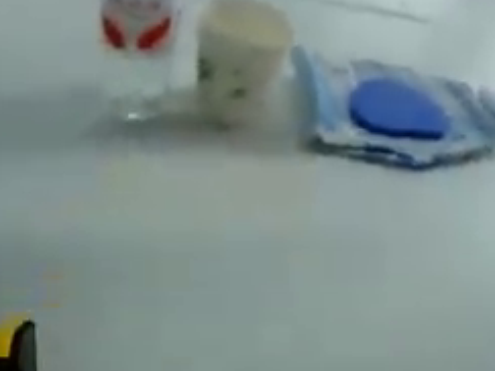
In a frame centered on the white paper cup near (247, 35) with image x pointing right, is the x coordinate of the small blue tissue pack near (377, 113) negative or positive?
positive
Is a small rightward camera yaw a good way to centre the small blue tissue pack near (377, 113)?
yes
